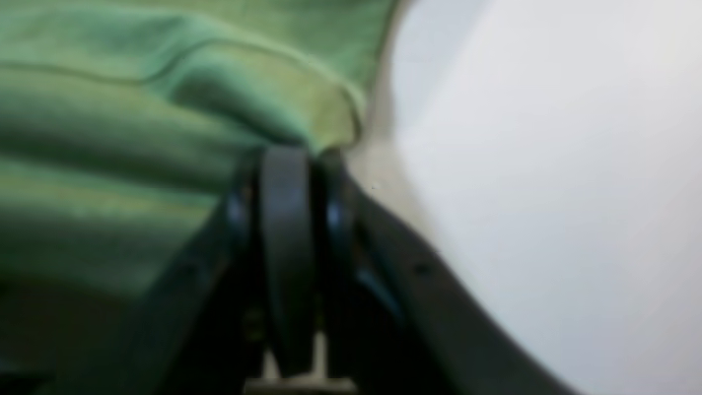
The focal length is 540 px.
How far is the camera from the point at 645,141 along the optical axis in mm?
261

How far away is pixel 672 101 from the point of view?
267 millimetres

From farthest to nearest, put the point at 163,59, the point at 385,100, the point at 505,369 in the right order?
the point at 385,100 > the point at 163,59 > the point at 505,369

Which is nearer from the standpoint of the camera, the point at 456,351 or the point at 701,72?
the point at 456,351

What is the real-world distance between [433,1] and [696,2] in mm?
135

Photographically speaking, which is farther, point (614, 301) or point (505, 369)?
point (614, 301)

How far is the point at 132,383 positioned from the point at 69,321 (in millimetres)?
133

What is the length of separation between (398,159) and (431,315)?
0.523 feet

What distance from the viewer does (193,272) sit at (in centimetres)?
8.2

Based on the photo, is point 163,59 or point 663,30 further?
point 663,30

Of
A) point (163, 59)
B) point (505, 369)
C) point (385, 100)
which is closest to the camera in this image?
point (505, 369)

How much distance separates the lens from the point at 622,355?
0.249 metres

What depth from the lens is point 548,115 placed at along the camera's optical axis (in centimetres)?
24.9

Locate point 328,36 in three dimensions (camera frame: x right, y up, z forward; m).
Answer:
(-0.009, 0.059, 0.202)

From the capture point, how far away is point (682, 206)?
0.264 meters

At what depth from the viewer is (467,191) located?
0.236 metres

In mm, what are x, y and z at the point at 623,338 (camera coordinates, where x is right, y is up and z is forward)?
(122, -64, 250)

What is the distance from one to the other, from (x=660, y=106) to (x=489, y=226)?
104 millimetres

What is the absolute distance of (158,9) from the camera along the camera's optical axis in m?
0.186

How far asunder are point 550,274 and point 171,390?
21.1 cm

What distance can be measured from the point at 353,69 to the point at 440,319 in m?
0.146

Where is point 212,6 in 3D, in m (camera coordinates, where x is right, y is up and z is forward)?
(-0.050, 0.068, 0.193)

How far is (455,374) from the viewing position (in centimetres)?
6.2
